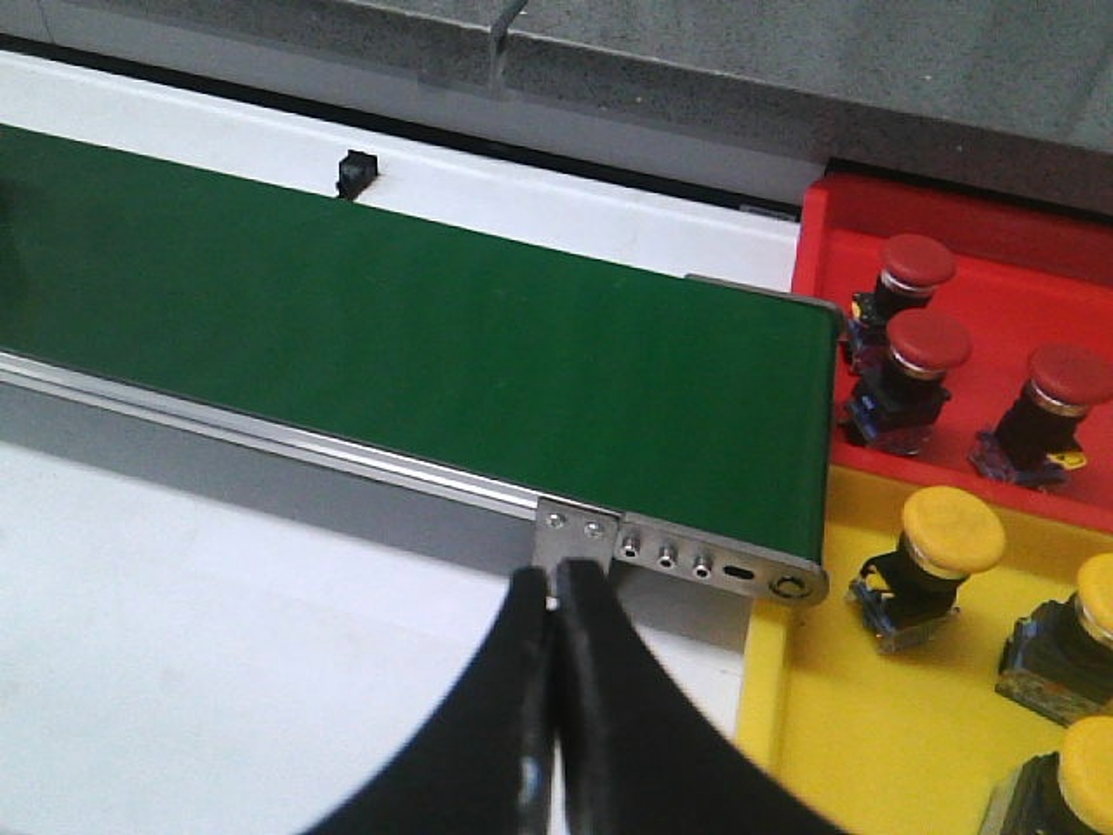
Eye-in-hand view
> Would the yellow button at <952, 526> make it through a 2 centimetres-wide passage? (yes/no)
No.
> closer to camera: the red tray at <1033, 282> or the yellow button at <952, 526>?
The yellow button, by the look of it.
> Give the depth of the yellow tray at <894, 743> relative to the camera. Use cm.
About 34.4 centimetres from the camera.
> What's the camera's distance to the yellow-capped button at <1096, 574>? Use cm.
31.5 centimetres.
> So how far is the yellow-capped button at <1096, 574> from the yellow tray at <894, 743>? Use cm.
Straight line: 10.0 centimetres.
